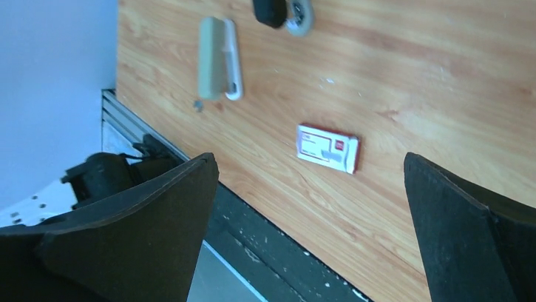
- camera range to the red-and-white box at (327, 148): 340 mm.
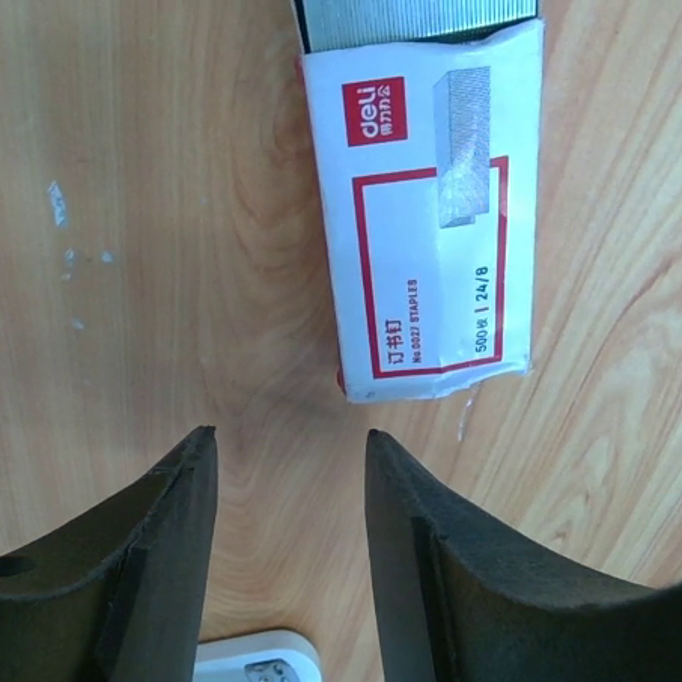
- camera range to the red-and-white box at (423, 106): 105 mm.
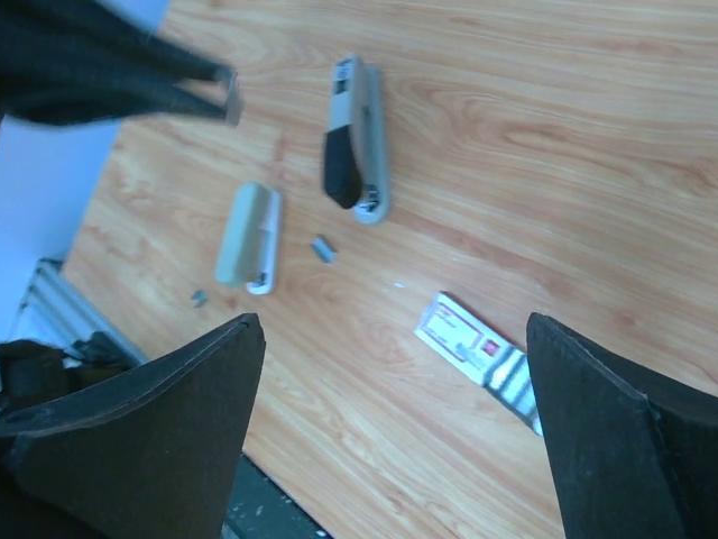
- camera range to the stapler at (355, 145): 396 mm.
